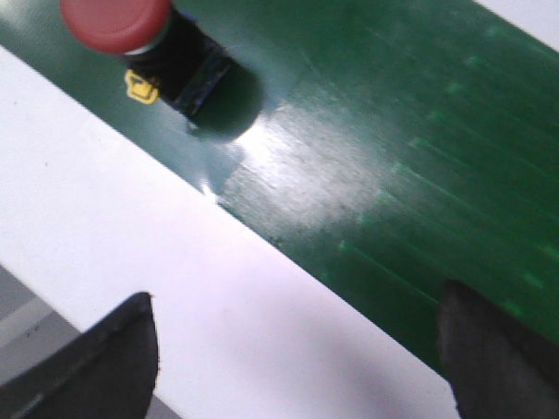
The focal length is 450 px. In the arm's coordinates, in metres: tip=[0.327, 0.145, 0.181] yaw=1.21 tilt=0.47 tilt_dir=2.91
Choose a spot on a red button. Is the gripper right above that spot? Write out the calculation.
Red button: pixel (114, 19)
Going straight down, the gripper lands at: (316, 288)
Error right in the picture ≈ -0.062 m
Error up in the picture ≈ 0.096 m
Picture right, in the arm's axes = (cos(yaw), sin(yaw)) = (cos(1.21), sin(1.21)) = (0.353, 0.936)
Picture up, in the arm's axes = (-sin(yaw), cos(yaw)) = (-0.936, 0.353)
Move = error right * picture right + error up * picture up = -0.062 * (0.353, 0.936) + 0.096 * (-0.936, 0.353) = (-0.112, -0.024) m
Goal = tip + move = (0.327, 0.145) + (-0.112, -0.024) = (0.215, 0.121) m
Length of the move = sqrt((-0.112)^2 + (-0.024)^2) = 0.115 m
Lined up (within 0.02 m)? 0.115 >= 0.02, so no
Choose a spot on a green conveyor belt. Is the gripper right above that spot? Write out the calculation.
Green conveyor belt: pixel (413, 157)
Going straight down, the gripper lands at: (316, 288)
Error right in the picture ≈ 0.047 m
Error up in the picture ≈ 0.059 m
Picture right, in the arm's axes = (cos(yaw), sin(yaw)) = (cos(1.21), sin(1.21)) = (0.353, 0.936)
Picture up, in the arm's axes = (-sin(yaw), cos(yaw)) = (-0.936, 0.353)
Move = error right * picture right + error up * picture up = 0.047 * (0.353, 0.936) + 0.059 * (-0.936, 0.353) = (-0.039, 0.065) m
Goal = tip + move = (0.327, 0.145) + (-0.039, 0.065) = (0.288, 0.210) m
Length of the move = sqrt((-0.039)^2 + 0.065^2) = 0.076 m
Lined up (within 0.02 m)? 0.076 >= 0.02, so no
